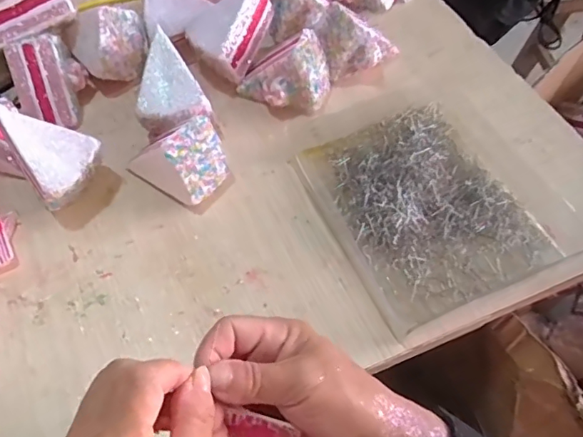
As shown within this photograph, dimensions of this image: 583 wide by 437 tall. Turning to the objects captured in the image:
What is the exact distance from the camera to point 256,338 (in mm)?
284

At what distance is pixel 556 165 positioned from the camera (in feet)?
1.64

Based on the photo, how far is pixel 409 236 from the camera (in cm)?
43.1

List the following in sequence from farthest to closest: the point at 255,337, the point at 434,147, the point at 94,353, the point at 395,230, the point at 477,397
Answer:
the point at 477,397 > the point at 434,147 > the point at 395,230 > the point at 94,353 > the point at 255,337

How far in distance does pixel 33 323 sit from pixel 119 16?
0.31 metres

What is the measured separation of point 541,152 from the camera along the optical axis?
0.51m

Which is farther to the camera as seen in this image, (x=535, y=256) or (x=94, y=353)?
(x=535, y=256)

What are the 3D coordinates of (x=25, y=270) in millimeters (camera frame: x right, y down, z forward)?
(-229, 45, 419)

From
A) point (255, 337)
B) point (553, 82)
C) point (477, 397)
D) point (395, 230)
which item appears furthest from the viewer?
point (553, 82)

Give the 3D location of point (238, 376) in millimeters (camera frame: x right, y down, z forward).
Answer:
(-28, 84, 265)

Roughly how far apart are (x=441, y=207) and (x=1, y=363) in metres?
0.38

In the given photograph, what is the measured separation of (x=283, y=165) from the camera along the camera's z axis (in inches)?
19.02

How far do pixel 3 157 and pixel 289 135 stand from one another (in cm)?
27.5

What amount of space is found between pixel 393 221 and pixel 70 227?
286 mm

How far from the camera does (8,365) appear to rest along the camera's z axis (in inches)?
14.73

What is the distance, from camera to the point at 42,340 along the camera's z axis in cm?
38.7

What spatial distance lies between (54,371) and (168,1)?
38.3 cm

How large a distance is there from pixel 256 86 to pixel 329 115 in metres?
0.08

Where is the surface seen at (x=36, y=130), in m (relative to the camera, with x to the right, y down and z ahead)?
(-0.215, -0.074, 0.414)

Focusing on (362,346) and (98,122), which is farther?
(98,122)

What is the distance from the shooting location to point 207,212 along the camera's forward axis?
455 millimetres

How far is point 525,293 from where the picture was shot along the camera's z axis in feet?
1.40

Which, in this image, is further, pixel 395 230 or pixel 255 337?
pixel 395 230
